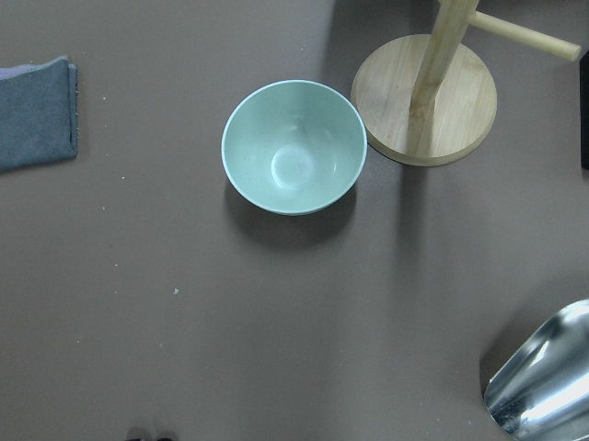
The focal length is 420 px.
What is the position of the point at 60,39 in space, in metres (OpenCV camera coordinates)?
(-0.279, -0.215, 0.505)

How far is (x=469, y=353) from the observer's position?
385 mm

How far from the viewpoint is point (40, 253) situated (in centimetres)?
43.6

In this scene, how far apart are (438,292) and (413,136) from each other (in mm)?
157

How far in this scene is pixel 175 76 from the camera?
481mm

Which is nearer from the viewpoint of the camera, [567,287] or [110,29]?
[567,287]

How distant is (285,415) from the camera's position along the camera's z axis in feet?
1.252

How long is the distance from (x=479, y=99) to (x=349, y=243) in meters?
0.201

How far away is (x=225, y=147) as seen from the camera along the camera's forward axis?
0.390 m

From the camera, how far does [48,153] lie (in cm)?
45.7

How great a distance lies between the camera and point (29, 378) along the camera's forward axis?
405 mm

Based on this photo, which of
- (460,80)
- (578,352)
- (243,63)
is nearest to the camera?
(578,352)

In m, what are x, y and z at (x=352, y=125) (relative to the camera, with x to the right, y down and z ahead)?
(0.054, -0.087, 0.395)

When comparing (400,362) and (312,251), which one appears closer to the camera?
(400,362)

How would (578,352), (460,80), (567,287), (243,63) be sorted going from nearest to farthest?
(578,352) → (567,287) → (460,80) → (243,63)

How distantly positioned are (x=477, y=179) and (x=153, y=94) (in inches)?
14.18

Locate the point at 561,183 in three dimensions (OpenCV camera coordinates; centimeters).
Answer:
(26.5, -3.6, 42.1)

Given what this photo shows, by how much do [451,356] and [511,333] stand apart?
5.9 cm

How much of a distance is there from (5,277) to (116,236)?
0.120 m

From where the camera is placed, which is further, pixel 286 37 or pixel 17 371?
pixel 286 37

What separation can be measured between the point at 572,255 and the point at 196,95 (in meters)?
0.417

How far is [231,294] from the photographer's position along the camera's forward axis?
16.26 inches

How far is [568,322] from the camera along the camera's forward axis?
36.5cm
